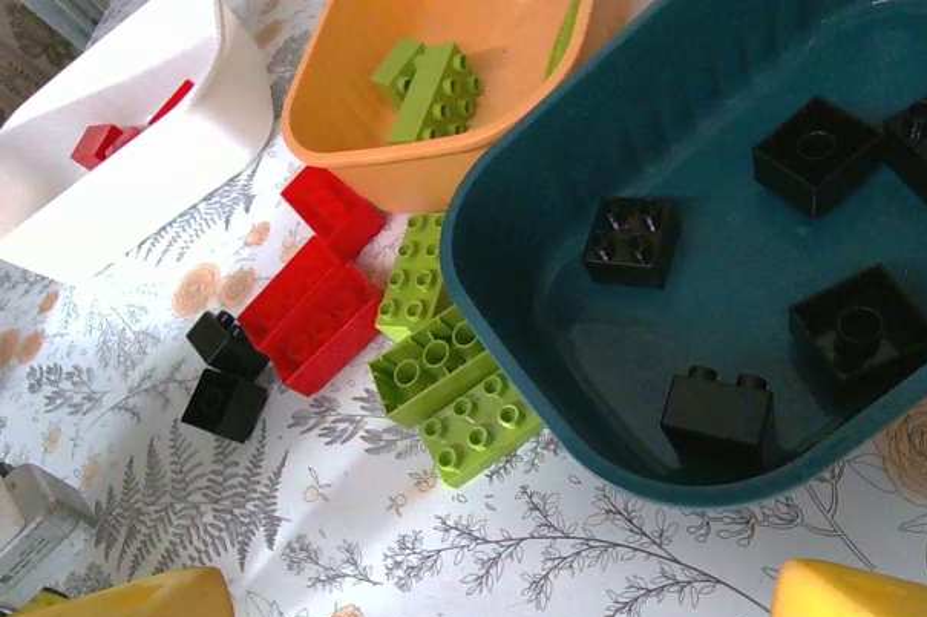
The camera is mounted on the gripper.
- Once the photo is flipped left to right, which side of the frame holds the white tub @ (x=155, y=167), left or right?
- Right
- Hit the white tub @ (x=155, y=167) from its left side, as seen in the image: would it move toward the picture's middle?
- Yes
